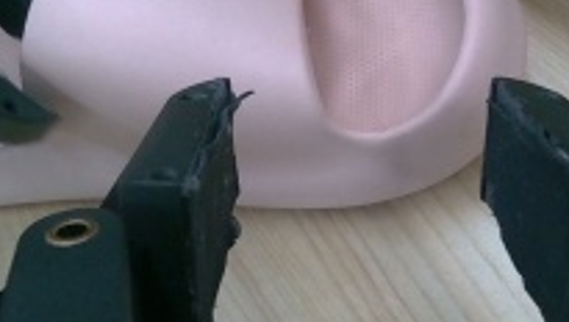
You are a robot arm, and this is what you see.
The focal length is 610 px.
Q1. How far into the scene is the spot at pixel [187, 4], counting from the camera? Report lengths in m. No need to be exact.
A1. 0.16 m

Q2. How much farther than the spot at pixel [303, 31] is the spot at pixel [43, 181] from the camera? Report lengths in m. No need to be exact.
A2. 0.05 m

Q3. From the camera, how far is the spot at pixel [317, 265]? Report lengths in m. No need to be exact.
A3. 0.19 m

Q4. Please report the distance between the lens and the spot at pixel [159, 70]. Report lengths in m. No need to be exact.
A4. 0.16 m

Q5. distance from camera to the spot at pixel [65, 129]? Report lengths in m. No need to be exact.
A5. 0.18 m

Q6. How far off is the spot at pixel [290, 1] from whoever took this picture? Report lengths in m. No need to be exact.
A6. 0.16 m

